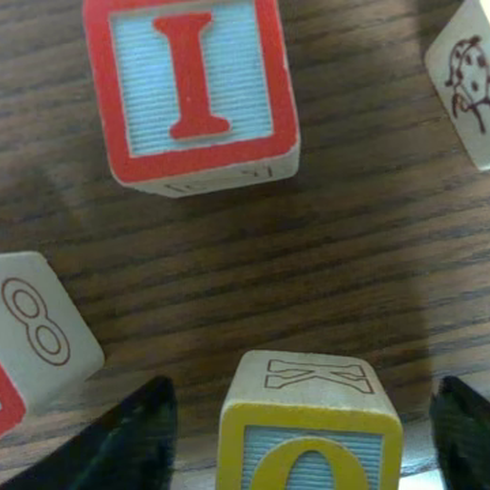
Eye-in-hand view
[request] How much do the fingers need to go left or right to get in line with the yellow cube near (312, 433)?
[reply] right: 0.003 m
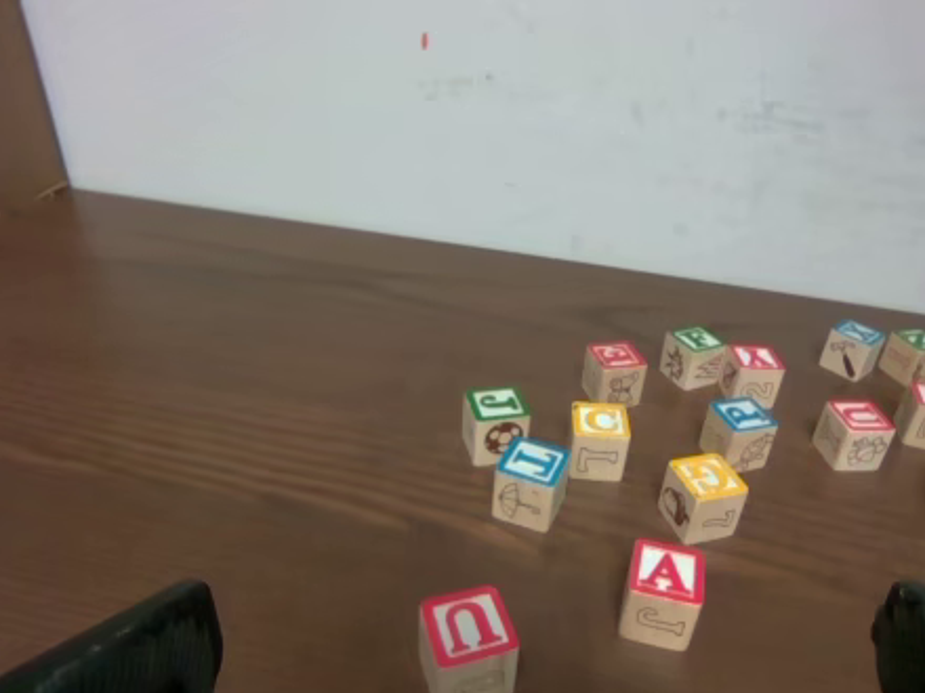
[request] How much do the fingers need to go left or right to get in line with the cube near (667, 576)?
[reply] right: 0.052 m
